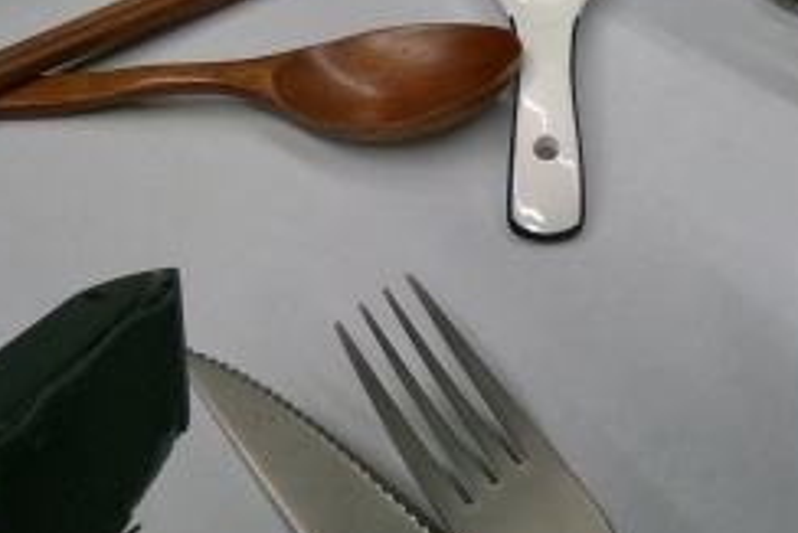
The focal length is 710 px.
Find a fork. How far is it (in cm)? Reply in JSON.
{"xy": [515, 508], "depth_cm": 12.4}
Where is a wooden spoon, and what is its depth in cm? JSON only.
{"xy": [390, 86], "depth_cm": 17.8}
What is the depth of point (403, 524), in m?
0.123
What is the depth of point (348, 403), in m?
0.141
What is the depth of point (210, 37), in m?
0.218
